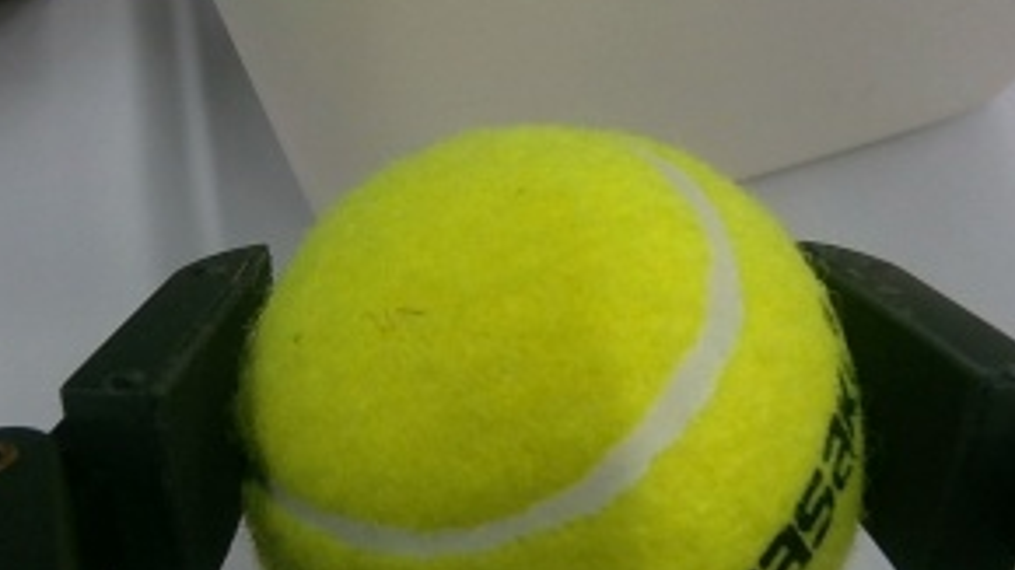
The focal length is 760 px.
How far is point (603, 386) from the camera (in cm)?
6.7
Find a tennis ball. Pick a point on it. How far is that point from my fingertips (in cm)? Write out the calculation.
Where the fingertips would meet: pixel (534, 369), depth ≈ 11.2 cm
Tennis ball: pixel (551, 410), depth ≈ 6.7 cm
Forward = object depth - fingertip depth = 6.7 - 11.2 = -4.5 cm
Right of the fingertips ≈ -0.2 cm
Down from the fingertips ≈ 0.0 cm
Distance = √(forward² + right² + down²) = √((-4.5)² + (-0.2)² + 0.0²) = 4.5 cm
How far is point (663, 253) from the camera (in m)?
0.07
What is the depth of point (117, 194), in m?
0.26
